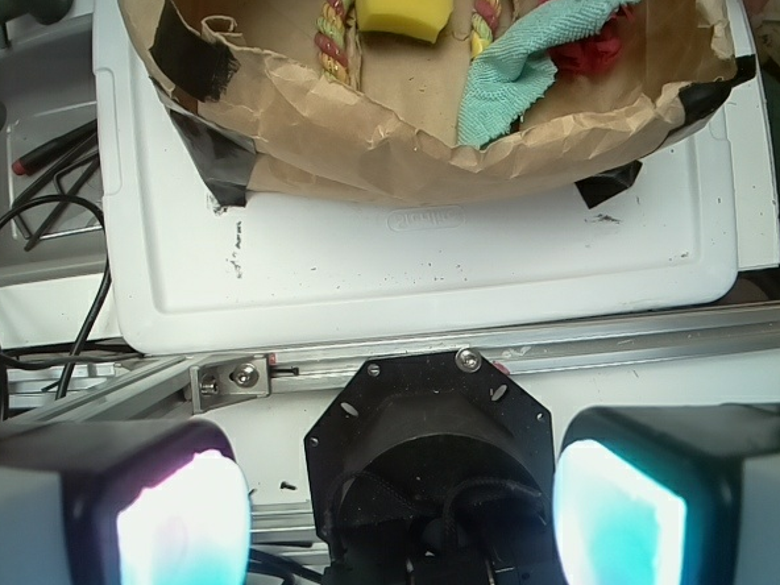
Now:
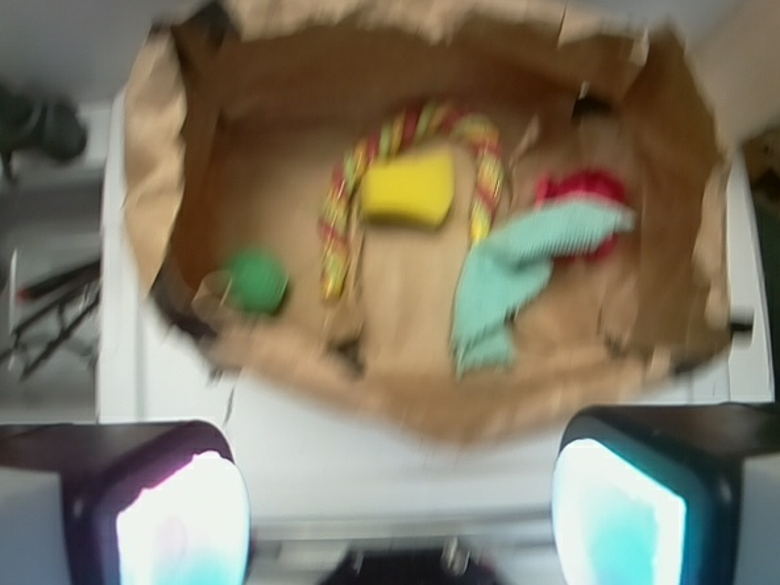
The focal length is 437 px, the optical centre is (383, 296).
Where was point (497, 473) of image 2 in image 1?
[506, 286]
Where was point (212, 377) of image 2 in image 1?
[219, 209]
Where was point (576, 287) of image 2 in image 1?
[581, 102]
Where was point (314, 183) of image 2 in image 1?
[308, 6]
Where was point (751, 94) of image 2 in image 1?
out of view
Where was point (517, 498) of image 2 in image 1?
[526, 310]
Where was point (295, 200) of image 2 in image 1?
[290, 24]
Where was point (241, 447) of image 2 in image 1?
[252, 274]
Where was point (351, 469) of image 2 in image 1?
[361, 289]
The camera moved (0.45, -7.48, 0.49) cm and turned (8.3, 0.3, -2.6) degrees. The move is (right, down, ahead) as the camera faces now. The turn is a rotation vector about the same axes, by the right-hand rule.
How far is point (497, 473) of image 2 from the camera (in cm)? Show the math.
Same point in image 1: (506, 286)
Lens distortion: small
Corrected for the turn = (506, 286) rotated by (-8.3, -0.3, 2.6) degrees = (503, 355)
Parallax in y = 355 - 473 = -118 px
Pixels from centre = 355 - 296 = 59 px
Depth = (focal length · move down - pixels from centre · move ahead) / parallax = (437 · (-7.48) - 59 · 0.49) / (-118) = (-3268.76 - 28.91) / (-118) = -3297.67 / (-118) = 27.9 cm
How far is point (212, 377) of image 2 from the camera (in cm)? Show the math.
Same point in image 1: (219, 209)
Lens distortion: small
Corrected for the turn = (219, 209) rotated by (-8.3, -0.3, 2.6) degrees = (222, 266)
Parallax in y = 266 - 377 = -111 px
Pixels from centre = 266 - 296 = -30 px
Depth = (focal length · move down - pixels from centre · move ahead) / parallax = (437 · (-7.48) - (-30) · 0.49) / (-111) = (-3268.76 - (-14.7)) / (-111) = -3254.06 / (-111) = 29.3 cm
